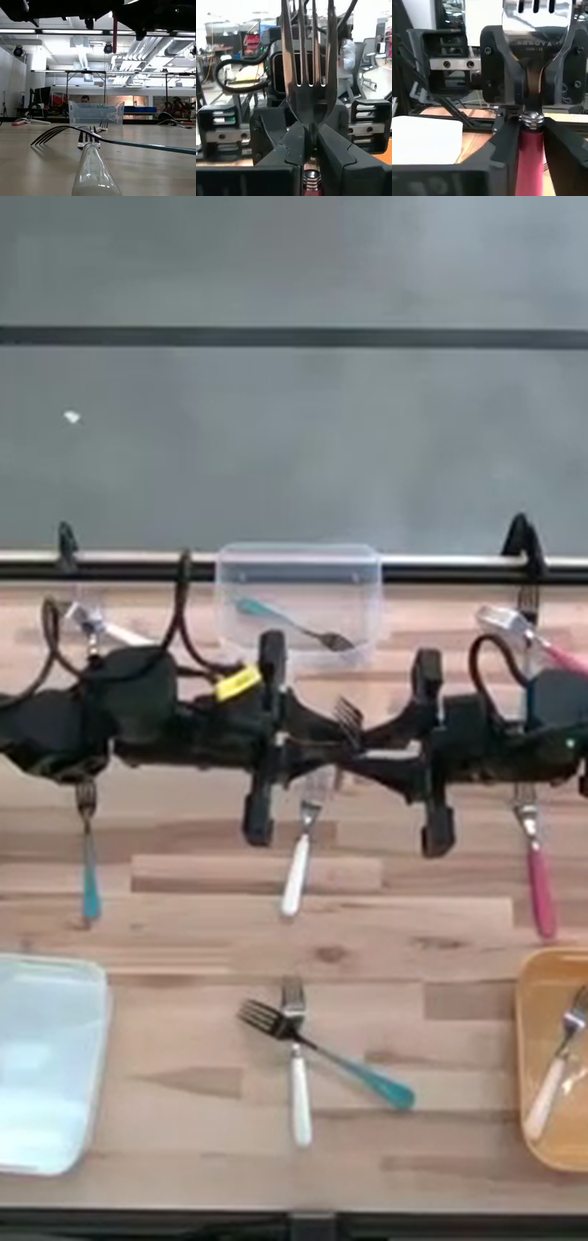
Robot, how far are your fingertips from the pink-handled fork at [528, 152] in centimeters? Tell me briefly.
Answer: That's about 1.7 cm.
